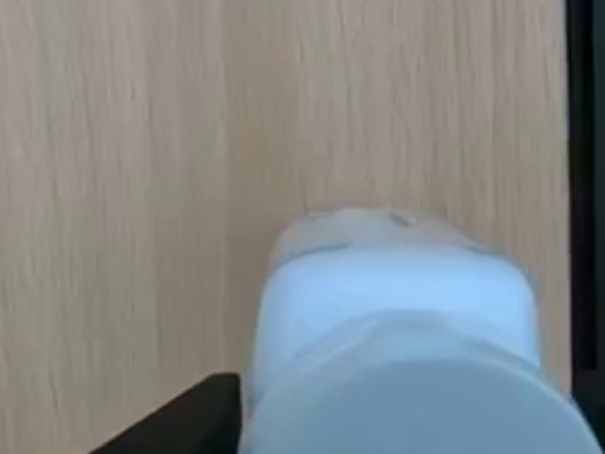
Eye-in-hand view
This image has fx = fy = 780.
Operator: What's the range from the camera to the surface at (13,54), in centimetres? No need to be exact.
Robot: 15
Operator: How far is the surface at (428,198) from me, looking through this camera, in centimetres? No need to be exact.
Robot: 15
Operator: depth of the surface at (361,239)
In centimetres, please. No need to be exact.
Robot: 11
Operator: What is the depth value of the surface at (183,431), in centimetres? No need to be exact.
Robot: 8
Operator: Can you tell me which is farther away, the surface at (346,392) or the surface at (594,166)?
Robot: surface at (594,166)
